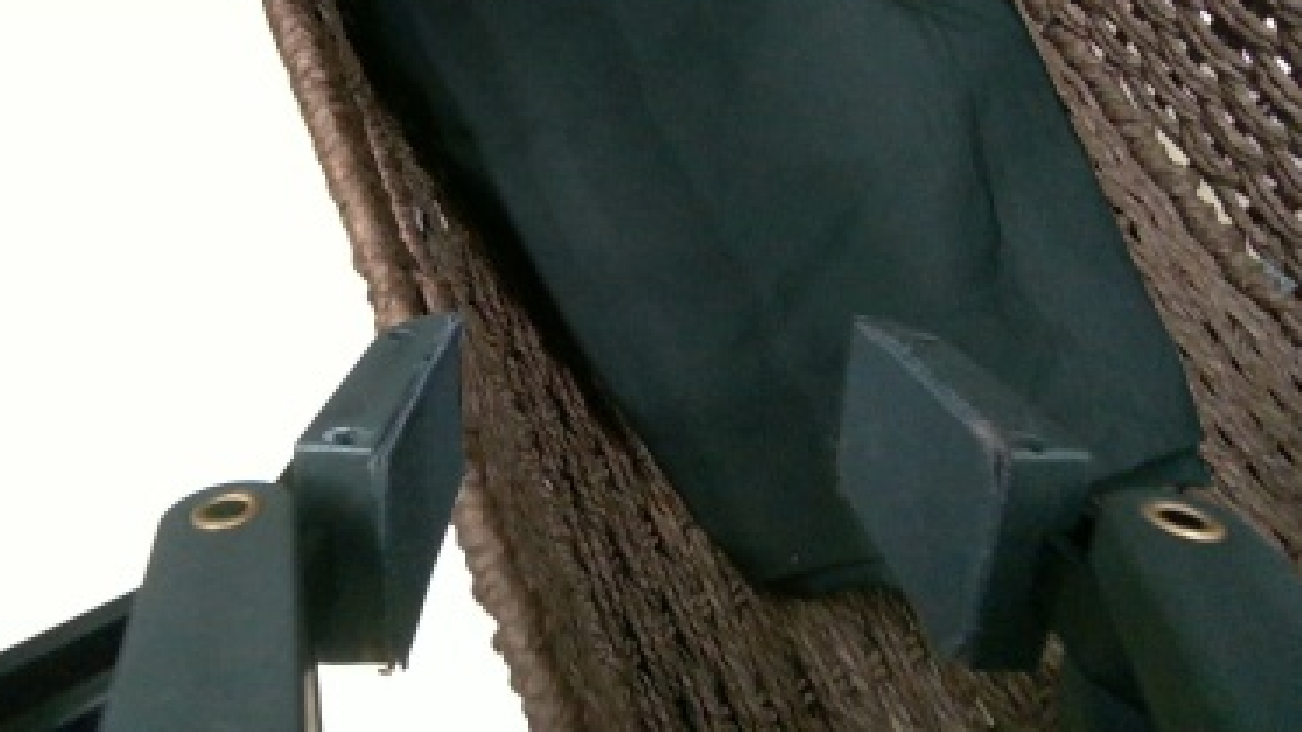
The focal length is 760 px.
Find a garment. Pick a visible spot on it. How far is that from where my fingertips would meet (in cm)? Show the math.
Where the fingertips would meet: at (636, 355), depth ≈ 11.2 cm
Garment: at (715, 85), depth ≈ 22.6 cm
Ahead = object depth − fingertip depth = 22.6 − 11.2 = 11.4 cm
Right of the fingertips ≈ 3.3 cm
Down from the fingertips ≈ -7.4 cm
Straight-line distance = √(ahead² + right² + down²) = √(11.4² + 3.3² + (-7.4)²) = 14.0 cm
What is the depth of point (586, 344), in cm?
23.3
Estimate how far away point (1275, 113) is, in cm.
23.0
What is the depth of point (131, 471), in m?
0.253
